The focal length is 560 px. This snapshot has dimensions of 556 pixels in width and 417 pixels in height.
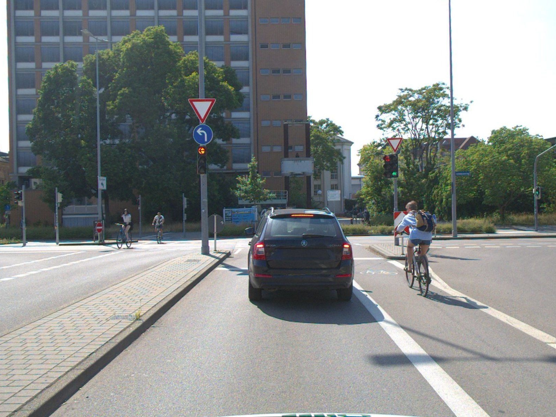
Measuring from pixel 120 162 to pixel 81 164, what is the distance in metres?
3.70

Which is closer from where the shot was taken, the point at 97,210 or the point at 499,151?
the point at 499,151

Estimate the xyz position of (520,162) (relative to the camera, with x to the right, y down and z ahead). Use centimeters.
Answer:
(1991, -359, 4553)

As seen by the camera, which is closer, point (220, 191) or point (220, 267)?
point (220, 267)

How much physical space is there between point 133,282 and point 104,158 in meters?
44.2

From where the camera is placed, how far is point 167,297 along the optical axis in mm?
8884

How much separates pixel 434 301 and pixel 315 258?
7.31ft

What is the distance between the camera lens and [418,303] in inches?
357

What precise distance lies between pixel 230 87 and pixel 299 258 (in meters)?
53.0

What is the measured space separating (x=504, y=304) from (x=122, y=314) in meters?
5.86

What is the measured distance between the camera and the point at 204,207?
62.7 m

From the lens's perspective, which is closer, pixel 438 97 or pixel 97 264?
pixel 97 264

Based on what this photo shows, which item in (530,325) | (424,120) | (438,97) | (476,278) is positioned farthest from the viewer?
(438,97)

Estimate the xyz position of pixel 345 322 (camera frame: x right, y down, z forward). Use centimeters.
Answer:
(93, 149, 768)

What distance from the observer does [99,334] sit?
630 centimetres

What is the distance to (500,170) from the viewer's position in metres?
44.8

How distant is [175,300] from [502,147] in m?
43.4

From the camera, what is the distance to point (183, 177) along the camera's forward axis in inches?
2213

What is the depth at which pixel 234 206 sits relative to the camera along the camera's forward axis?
62.8m

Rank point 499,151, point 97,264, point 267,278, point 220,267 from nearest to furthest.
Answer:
point 267,278
point 220,267
point 97,264
point 499,151

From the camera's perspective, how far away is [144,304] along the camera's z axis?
8190mm

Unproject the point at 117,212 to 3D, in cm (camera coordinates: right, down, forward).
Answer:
(-1981, 47, 6989)

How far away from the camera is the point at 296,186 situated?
70777mm
